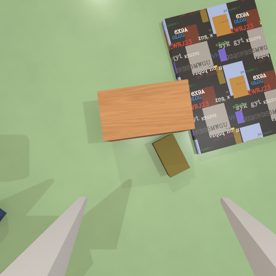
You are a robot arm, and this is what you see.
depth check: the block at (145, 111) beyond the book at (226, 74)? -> No
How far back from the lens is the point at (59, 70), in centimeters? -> About 25.3 cm
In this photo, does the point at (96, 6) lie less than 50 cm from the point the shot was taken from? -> Yes
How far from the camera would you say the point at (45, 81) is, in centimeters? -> About 25.3 cm
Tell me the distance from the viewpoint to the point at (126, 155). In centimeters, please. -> About 25.1 cm
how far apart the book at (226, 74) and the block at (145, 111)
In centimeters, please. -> About 13.4 cm
